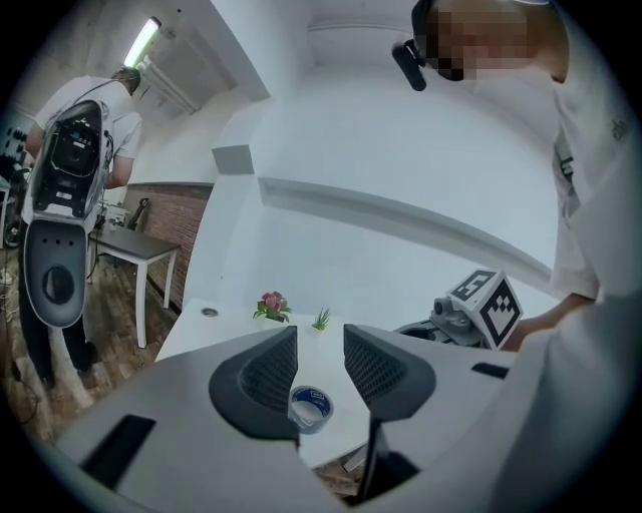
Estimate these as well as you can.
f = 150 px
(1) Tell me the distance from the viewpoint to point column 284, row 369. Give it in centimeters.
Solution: 8.9 cm
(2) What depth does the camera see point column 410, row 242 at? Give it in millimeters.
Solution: 847 mm
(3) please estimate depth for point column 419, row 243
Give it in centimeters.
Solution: 83.4 cm
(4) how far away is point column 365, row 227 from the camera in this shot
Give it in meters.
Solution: 0.915 m
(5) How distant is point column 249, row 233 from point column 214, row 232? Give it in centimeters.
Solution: 26.0 cm
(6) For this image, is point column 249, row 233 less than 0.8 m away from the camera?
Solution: no
